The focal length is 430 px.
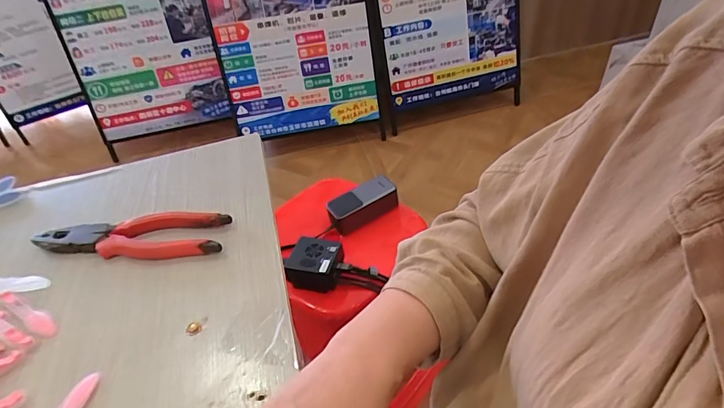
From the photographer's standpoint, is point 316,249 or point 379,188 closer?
point 316,249

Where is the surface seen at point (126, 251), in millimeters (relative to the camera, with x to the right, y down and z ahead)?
(-214, 43, 392)

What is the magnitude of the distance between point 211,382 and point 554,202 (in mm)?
261

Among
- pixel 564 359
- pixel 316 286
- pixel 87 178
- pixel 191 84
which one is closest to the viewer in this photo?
pixel 564 359

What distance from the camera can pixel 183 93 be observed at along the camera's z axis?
74.33 inches

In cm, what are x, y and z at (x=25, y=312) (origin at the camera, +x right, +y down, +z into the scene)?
(-27.8, 9.0, 35.7)

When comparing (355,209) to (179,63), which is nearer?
(355,209)

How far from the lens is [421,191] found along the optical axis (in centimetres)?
156.0

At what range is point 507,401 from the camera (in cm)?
28.2

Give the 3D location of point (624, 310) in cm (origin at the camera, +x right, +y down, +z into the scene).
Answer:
(11.9, 4.8, 19.6)

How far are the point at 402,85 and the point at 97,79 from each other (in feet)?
4.45

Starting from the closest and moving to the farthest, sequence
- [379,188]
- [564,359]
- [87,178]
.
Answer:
[564,359] → [87,178] → [379,188]

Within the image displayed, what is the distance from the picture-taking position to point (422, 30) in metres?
1.78

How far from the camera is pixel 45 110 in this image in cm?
227.7

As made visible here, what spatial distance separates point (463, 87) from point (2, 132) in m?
2.16

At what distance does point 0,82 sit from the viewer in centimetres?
216.5

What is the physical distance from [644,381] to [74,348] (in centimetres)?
37.7

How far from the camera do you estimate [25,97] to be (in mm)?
2201

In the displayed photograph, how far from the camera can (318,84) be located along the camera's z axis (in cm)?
168.6

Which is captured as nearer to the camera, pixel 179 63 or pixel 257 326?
pixel 257 326

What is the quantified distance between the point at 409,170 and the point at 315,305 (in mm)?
1017

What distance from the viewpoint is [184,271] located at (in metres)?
0.38

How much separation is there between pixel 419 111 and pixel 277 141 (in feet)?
2.01
